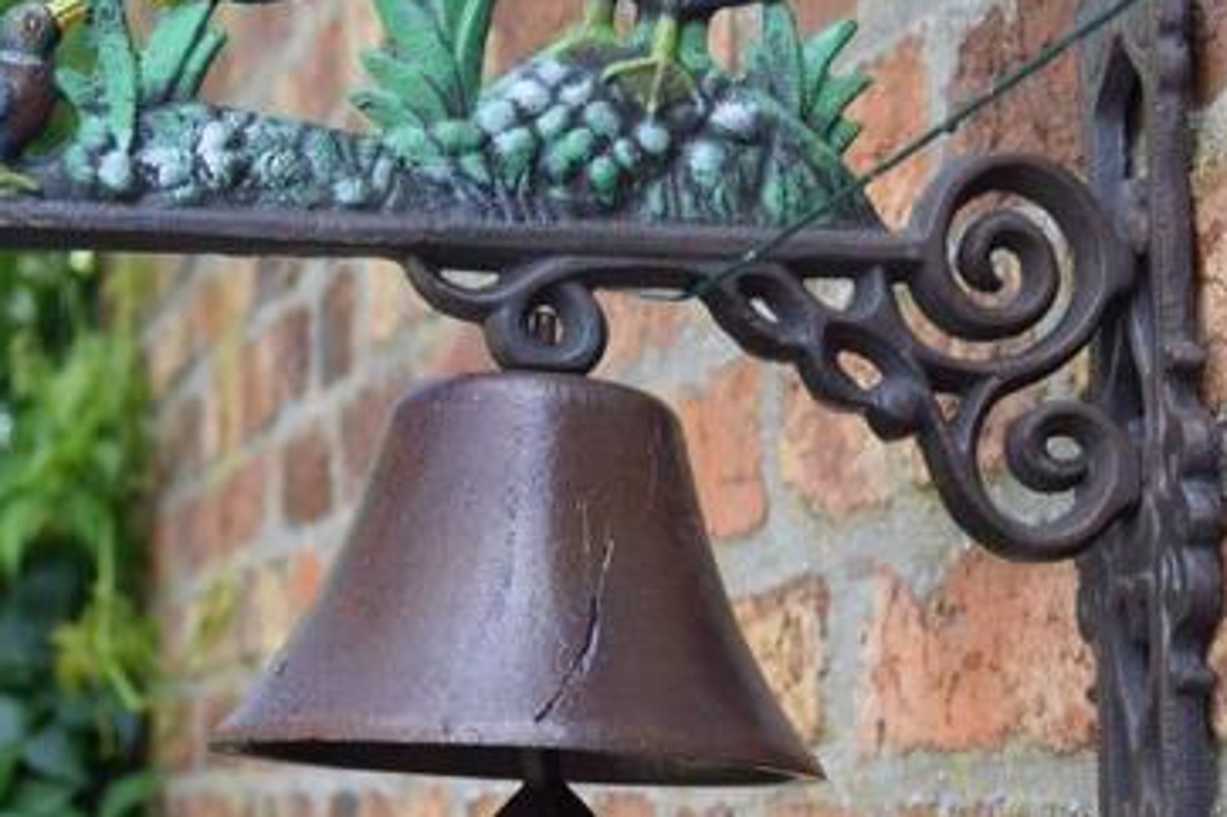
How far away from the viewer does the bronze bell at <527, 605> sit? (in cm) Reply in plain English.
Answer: 82.8cm or so.
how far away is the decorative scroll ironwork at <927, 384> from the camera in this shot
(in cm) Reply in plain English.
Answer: It's roughly 85.0cm from the lens.
